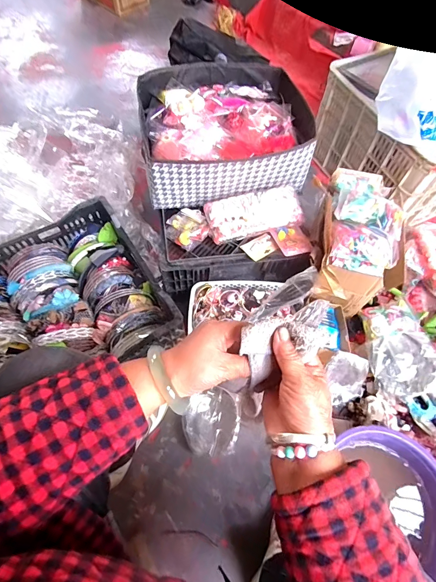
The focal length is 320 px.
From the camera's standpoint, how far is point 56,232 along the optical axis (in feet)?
2.612

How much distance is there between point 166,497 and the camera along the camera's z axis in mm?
700

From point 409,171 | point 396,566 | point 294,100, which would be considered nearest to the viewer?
point 396,566

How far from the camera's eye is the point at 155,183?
729 millimetres

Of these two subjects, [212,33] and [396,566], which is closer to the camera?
[396,566]

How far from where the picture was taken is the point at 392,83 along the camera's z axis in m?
0.779

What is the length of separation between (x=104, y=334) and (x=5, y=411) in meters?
0.440

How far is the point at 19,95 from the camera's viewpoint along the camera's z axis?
1430 millimetres

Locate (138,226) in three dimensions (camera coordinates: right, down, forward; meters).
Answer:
(-0.253, -0.204, 1.006)

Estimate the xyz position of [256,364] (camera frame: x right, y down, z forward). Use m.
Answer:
(0.039, 0.074, 0.320)

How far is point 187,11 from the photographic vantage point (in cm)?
184.8

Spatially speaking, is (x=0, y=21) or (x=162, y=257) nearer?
(x=162, y=257)

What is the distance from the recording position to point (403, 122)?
806 millimetres

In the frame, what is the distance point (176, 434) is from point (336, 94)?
44.46 inches

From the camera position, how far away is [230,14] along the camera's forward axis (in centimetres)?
165.2

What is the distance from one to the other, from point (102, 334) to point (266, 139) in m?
0.593

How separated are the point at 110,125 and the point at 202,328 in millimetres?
1254

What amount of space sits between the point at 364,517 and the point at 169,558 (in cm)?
59.3

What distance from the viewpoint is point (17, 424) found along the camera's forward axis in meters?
0.265

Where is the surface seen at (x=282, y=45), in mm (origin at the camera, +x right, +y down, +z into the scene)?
(326, -1229, 1582)

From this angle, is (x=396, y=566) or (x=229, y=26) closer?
(x=396, y=566)

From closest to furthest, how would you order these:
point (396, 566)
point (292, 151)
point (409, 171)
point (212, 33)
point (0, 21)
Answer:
point (396, 566) → point (292, 151) → point (409, 171) → point (212, 33) → point (0, 21)

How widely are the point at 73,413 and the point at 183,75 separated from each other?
88.6cm
